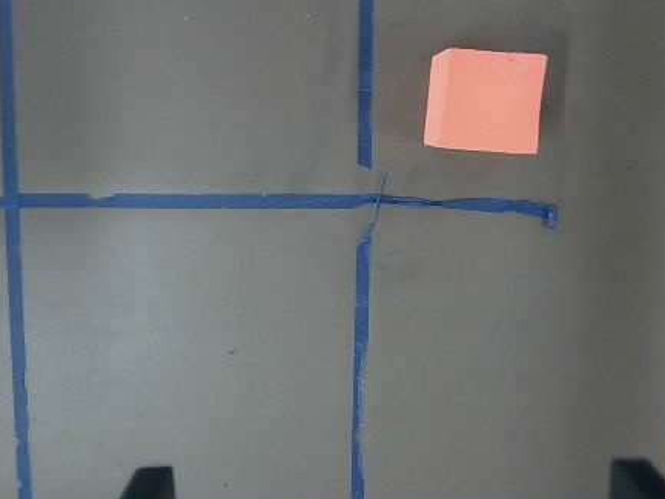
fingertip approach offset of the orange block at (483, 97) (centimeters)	27.7
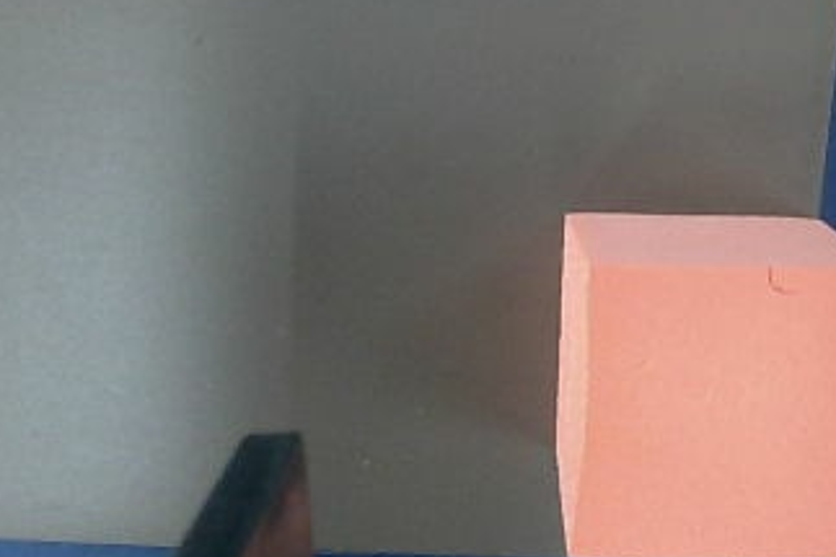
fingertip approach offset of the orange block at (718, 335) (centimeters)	8.1
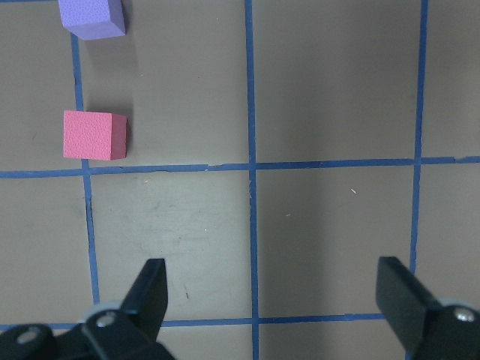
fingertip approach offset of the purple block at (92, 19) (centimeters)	29.6
